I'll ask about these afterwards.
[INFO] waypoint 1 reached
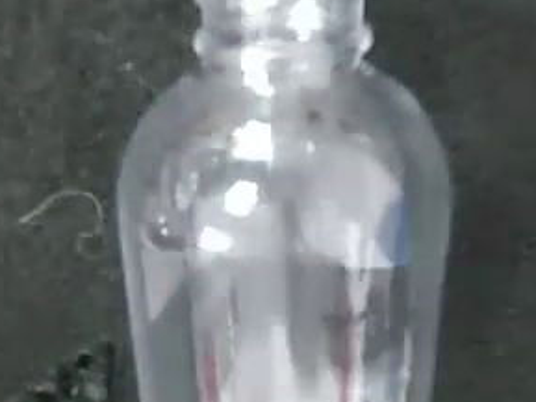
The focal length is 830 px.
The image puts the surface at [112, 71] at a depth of 124 millimetres.
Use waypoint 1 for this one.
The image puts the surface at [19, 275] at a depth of 143 millimetres.
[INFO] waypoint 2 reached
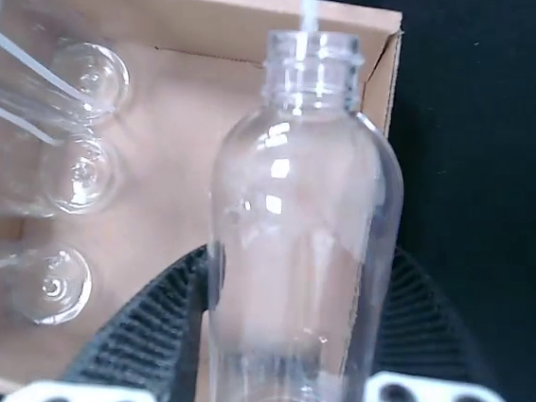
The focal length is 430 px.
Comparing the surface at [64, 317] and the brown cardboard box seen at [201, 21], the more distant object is the surface at [64, 317].
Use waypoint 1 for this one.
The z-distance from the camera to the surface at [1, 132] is 132 millimetres.
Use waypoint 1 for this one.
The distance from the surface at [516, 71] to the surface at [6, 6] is 72 millimetres.
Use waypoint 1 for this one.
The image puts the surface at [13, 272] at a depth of 143 millimetres.
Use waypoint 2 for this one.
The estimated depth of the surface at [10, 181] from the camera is 188 millimetres.
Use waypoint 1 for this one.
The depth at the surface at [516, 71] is 114 millimetres.
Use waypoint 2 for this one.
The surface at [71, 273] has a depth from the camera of 202 millimetres.
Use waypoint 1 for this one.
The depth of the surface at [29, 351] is 151 millimetres.
